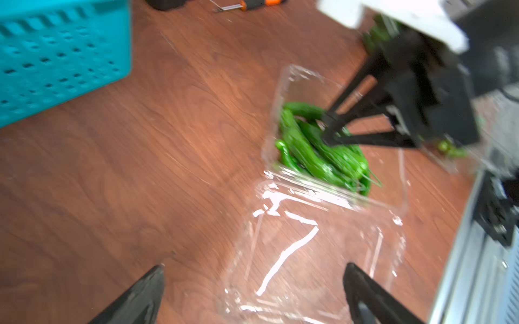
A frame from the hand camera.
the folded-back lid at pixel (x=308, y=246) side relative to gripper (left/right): Right.
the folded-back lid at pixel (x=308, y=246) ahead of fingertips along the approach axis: 85mm.
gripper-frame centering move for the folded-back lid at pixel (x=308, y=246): Right by 60mm, down by 87mm.
